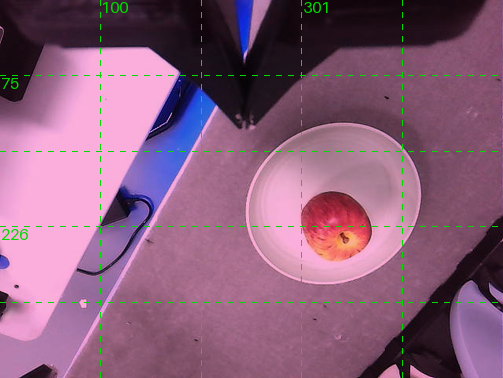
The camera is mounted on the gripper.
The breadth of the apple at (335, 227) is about 7 cm.
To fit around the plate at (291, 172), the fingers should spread 20 cm.
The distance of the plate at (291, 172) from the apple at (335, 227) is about 8 cm.
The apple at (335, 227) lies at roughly 37 cm from the camera.
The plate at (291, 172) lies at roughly 41 cm from the camera.
